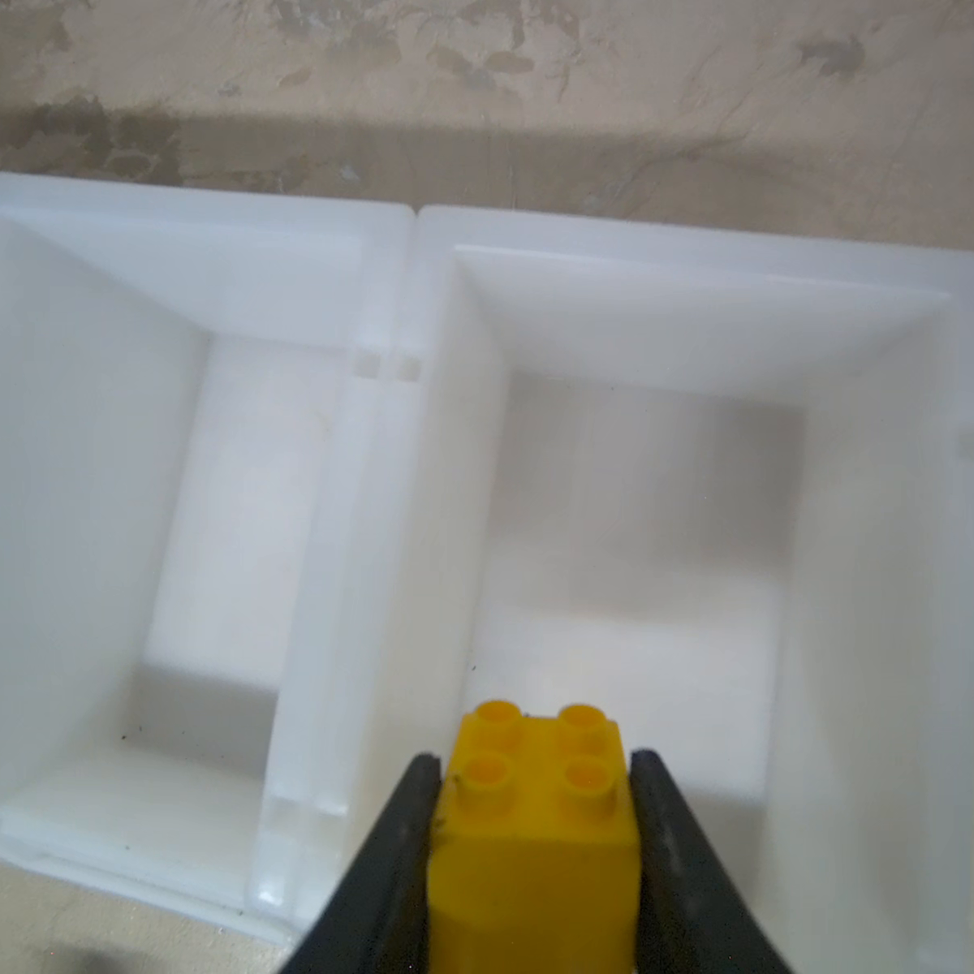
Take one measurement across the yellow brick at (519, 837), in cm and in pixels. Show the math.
Physical size ≈ 2.7 cm
Opposite edges: (431, 837), (639, 837)
Size in pixels = 639 - 431 = 208 px
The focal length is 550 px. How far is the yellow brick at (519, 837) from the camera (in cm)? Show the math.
Distance = focal length · physical size / size in pixels = 550 · 2.7 / 208 = 7.1 cm
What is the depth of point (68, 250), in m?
0.16
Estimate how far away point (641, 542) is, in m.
0.18
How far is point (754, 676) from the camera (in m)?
0.17
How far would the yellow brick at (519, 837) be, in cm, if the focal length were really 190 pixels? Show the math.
Distance = focal length · physical size / size in pixels = 190 · 2.7 / 208 = 2.5 cm
